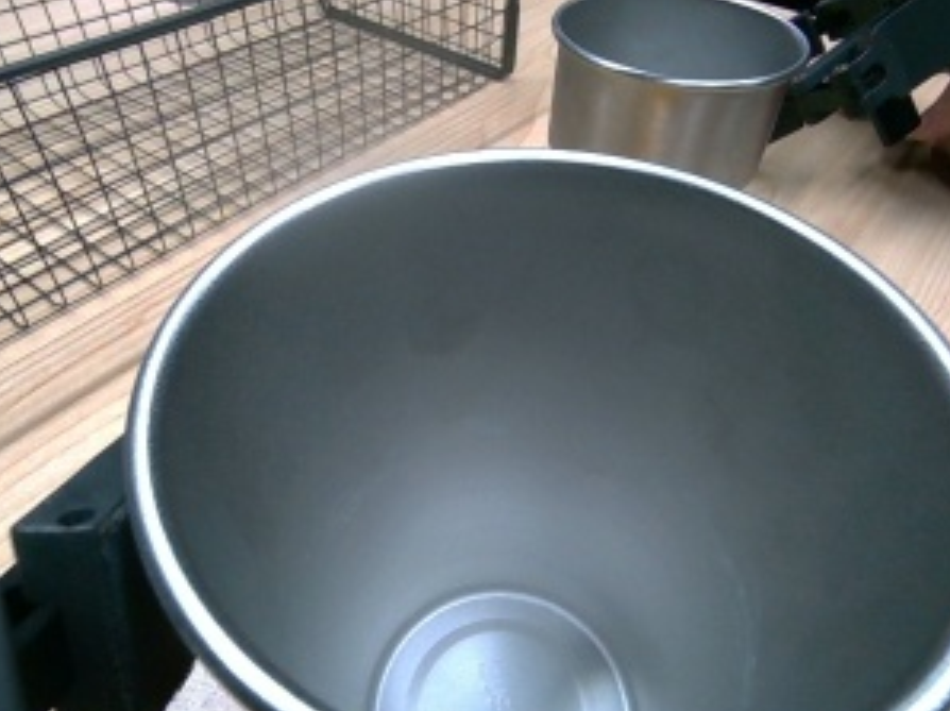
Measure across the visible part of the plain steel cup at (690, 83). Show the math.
Real size ~ 6.4 cm
Edges: (560, 56), (778, 102)
Size in pixels = sqrt((778 - 560)**2 + (102 - 56)**2) = 223 px
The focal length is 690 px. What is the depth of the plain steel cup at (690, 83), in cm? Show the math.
Distance from the camera = focal length * real size / size in pixels = 690 * 6.4 / 223 = 19.8 cm
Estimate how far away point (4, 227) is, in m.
0.267
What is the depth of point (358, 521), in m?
0.108
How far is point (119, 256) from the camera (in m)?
0.258
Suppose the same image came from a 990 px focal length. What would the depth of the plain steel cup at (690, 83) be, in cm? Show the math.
Distance from the camera = focal length * real size / size in pixels = 990 * 6.4 / 223 = 28.4 cm
